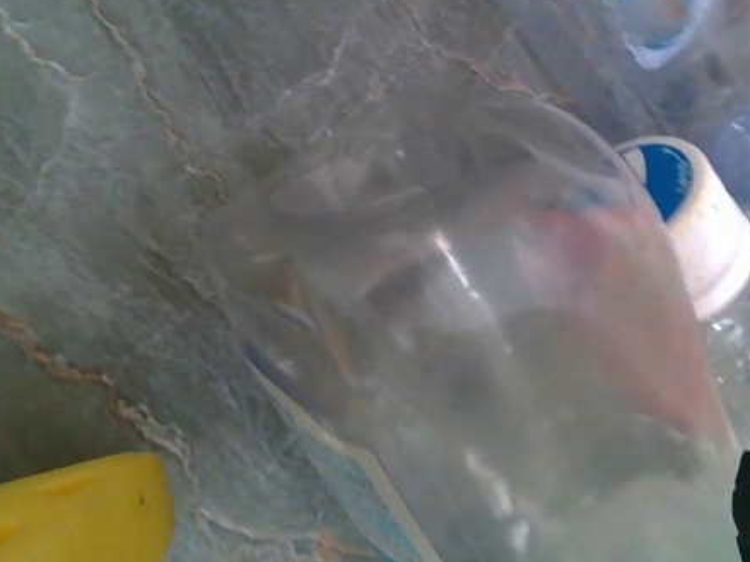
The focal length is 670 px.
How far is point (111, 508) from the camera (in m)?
0.082
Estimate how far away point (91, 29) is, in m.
0.092
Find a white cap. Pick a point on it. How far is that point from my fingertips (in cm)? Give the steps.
Where the fingertips would meet: at (447, 486), depth ≈ 9.4 cm
White cap: at (711, 234), depth ≈ 11.0 cm
Ahead = object depth - fingertip depth = 11.0 - 9.4 = 1.6 cm
Right of the fingertips ≈ 4.3 cm
Down from the fingertips ≈ -3.5 cm
Straight-line distance = √(ahead² + right² + down²) = √(1.6² + 4.3² + (-3.5)²) = 5.8 cm
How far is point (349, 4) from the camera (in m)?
0.115
